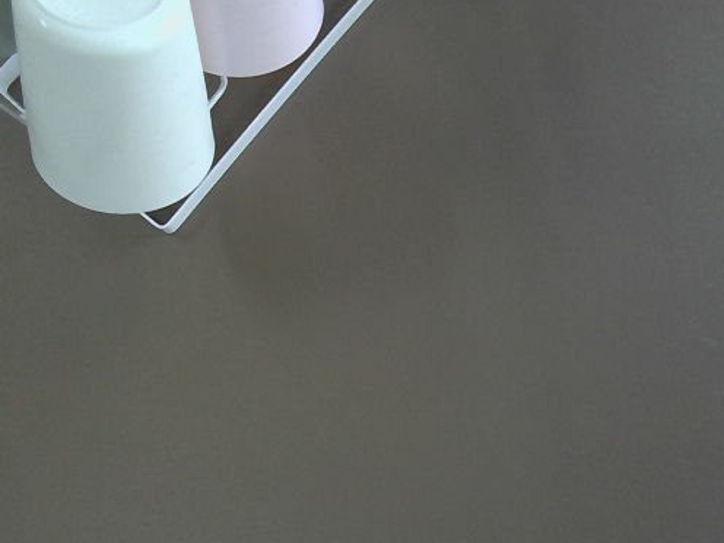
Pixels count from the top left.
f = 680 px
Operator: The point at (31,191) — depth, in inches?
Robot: It's about 13.4 inches away.
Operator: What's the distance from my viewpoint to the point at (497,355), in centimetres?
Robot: It's about 32.7 centimetres away.
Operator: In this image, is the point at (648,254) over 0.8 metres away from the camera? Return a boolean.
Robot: False
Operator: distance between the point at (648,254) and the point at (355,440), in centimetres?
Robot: approx 16.8 centimetres
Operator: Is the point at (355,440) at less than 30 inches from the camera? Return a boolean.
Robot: True
